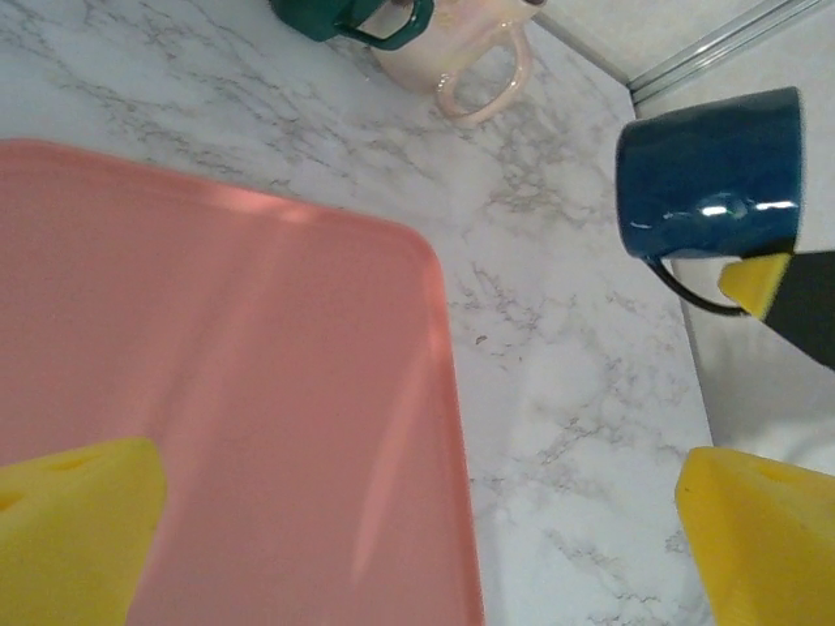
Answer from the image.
right or left: where does the navy mug at 709,179 have to go to get to the dark green glazed mug at 320,20?
A: left B: right
=> A
The pale pink mug at 465,26 doesn't move. Which way, right or left, does the navy mug at 709,179 need to travel in the image to reach it?
A: left B: right
=> A
Is the pink tray at 262,333 to the right of the robot's fingers?
A: Yes B: No
=> B
Is 40 cm of forward travel too little to carry the fingertips to the point where they line up with the pink tray at 262,333?
A: Yes B: No
=> B
If the robot picked up the navy mug at 709,179, which way would it have to carry it in the image to reach the pale pink mug at 465,26, down or up?
A: down B: up
=> B
